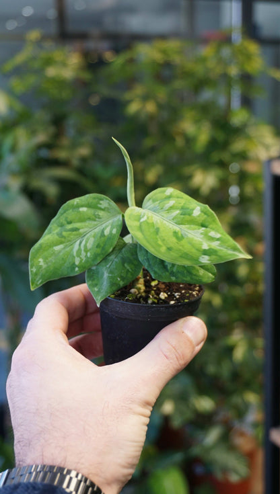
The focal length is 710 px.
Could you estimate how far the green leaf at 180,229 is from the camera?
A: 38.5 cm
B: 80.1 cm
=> A: 38.5 cm
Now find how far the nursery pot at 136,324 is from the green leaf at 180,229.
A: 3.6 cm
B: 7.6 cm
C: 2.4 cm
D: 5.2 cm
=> B: 7.6 cm
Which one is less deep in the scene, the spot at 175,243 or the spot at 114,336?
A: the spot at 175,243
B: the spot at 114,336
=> A: the spot at 175,243
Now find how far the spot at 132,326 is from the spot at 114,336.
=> 2.0 cm
